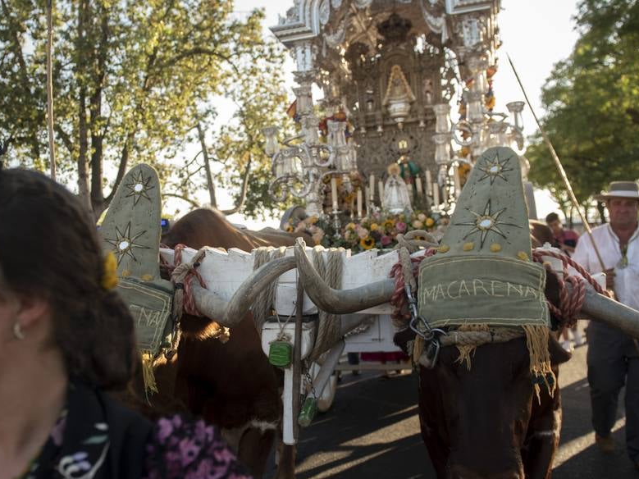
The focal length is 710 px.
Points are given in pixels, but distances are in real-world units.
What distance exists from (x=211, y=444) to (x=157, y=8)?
54.7 feet

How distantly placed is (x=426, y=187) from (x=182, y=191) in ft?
36.1

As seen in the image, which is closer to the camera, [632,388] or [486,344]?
[486,344]

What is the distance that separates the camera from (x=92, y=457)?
1238 millimetres

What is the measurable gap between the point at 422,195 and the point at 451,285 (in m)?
5.87

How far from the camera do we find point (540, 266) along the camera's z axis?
11.4 feet

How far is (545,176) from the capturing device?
36.3m

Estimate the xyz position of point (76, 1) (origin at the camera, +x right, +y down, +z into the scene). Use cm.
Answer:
(-546, -538, 1558)

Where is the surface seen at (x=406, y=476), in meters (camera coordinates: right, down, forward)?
(0.70, 1.93, 5.92)

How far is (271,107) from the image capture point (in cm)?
1899

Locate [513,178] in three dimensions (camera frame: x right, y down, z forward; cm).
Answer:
(95, -30, 370)

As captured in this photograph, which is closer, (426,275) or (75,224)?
(75,224)

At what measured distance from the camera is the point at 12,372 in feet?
4.23

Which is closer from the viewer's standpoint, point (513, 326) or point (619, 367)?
point (513, 326)

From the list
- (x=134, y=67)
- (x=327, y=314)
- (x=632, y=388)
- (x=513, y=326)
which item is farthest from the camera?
(x=134, y=67)

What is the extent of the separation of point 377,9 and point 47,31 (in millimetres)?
9197

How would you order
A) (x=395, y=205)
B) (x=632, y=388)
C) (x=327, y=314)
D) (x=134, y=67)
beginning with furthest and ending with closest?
(x=134, y=67), (x=395, y=205), (x=632, y=388), (x=327, y=314)

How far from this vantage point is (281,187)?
8.68 metres

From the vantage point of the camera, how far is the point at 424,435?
390 cm

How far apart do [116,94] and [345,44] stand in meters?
7.95

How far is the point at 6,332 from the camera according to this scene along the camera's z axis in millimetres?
1265

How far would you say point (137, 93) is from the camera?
16.1m

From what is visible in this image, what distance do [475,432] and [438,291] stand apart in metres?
0.66
